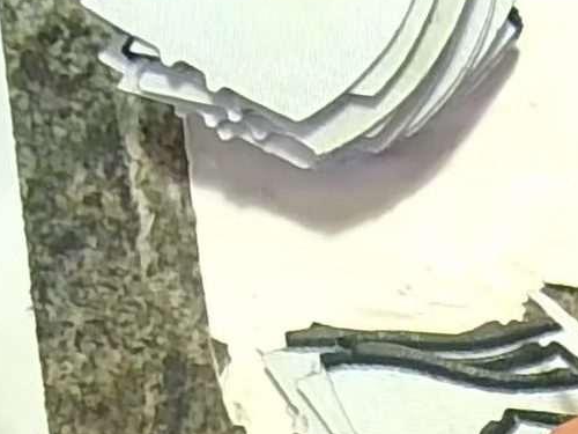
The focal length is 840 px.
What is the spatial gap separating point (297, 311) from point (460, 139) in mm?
75

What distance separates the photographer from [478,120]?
0.269 m

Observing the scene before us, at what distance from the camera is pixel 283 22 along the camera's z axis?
233mm

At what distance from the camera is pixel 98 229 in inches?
11.01

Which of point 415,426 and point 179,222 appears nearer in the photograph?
point 415,426

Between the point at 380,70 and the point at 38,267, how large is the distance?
0.128 m

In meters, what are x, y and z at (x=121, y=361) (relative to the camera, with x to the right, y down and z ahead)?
(-0.052, 0.046, 0.268)

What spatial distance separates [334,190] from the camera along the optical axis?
0.270 metres

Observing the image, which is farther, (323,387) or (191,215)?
(191,215)

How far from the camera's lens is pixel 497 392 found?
9.20 inches

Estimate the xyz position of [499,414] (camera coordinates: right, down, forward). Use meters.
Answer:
(0.060, 0.056, 0.231)

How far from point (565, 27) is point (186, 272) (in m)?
0.144

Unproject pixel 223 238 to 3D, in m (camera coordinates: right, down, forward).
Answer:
(-0.020, 0.008, 0.272)

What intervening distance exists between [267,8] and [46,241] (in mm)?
105

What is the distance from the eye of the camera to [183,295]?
0.888 ft

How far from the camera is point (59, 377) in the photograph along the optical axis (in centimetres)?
27.0

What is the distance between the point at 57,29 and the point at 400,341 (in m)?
0.153

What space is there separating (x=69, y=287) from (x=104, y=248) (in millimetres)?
16

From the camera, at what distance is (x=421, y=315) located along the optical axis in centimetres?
25.7

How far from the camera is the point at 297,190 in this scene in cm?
27.2
